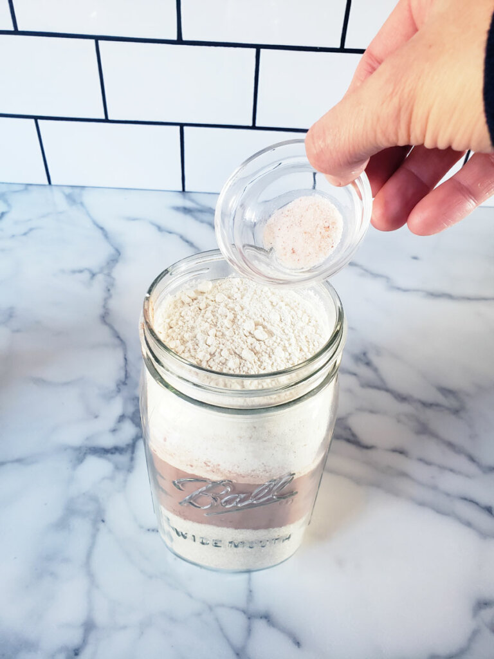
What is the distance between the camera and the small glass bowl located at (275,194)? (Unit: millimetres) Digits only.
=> 422
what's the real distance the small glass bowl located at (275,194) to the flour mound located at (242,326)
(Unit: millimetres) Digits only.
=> 81
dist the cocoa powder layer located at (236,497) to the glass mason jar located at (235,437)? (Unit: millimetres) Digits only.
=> 36
